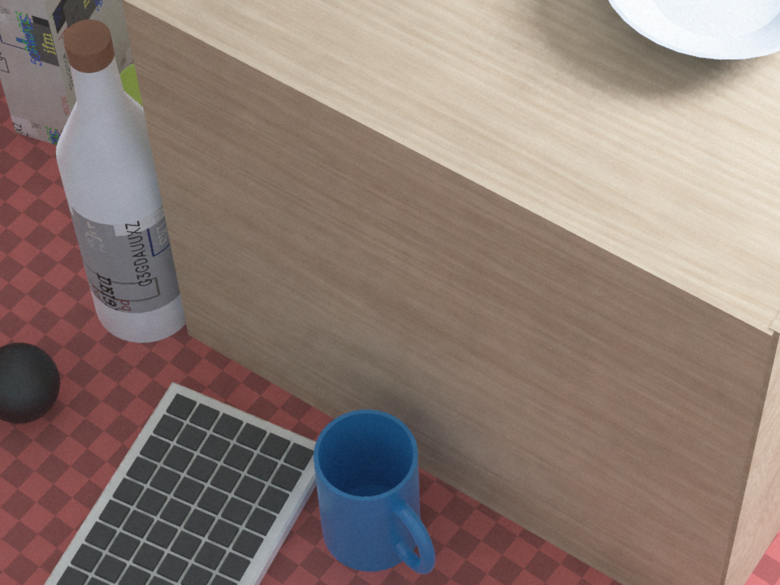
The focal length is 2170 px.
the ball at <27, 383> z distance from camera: 1.52 m.
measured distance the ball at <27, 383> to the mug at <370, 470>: 0.25 m.
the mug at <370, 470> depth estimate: 1.51 m.
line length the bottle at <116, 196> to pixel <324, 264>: 0.16 m.
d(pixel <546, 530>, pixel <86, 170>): 0.40 m.
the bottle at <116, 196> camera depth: 1.45 m.
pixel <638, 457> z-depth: 1.33 m.
